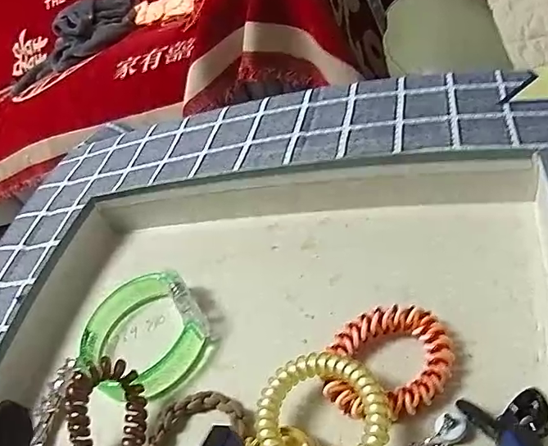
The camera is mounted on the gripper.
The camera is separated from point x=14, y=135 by 1.225 metres.
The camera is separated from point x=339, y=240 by 0.275 metres.
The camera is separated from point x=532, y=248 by 0.230 metres.
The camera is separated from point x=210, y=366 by 0.235 metres.
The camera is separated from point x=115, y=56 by 1.137 metres.
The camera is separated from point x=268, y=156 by 0.374 metres.
